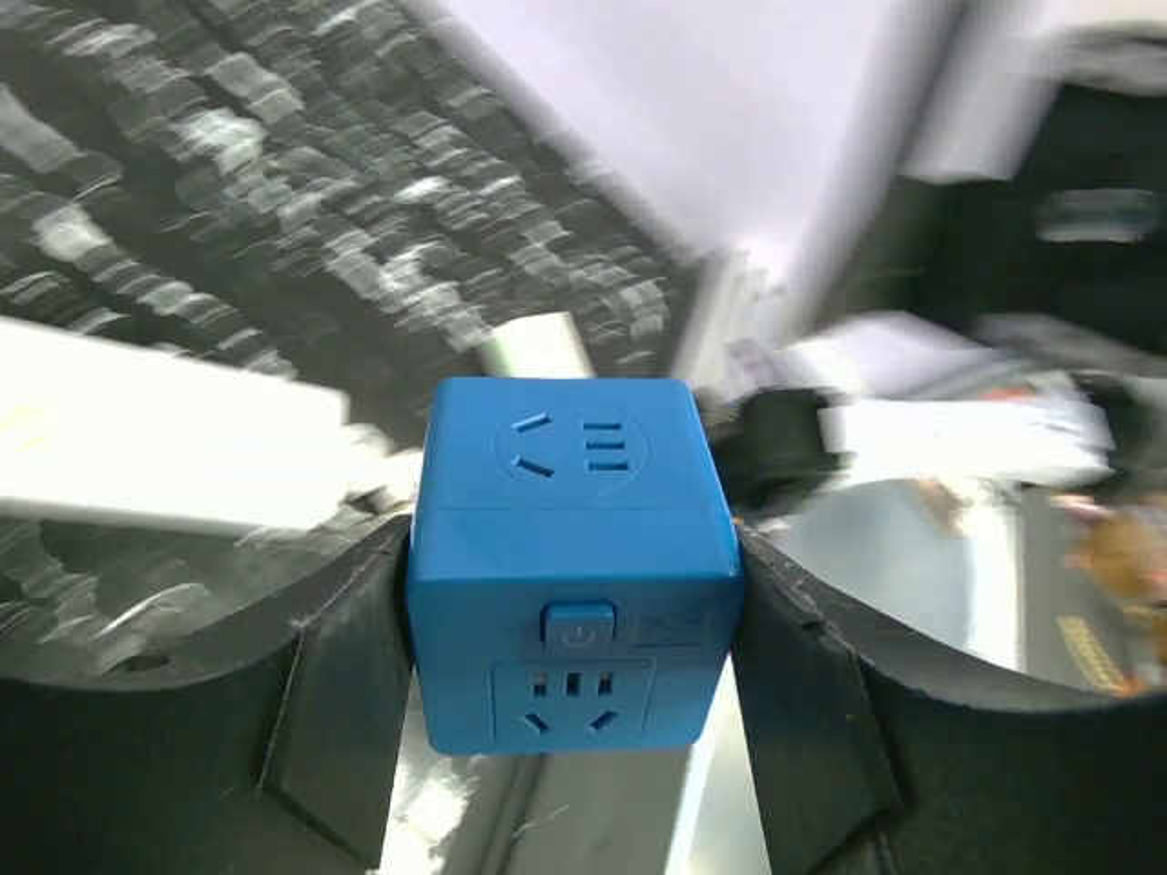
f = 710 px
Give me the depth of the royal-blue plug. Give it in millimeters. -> It's 119 mm away.
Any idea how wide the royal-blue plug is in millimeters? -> Looks like 56 mm.
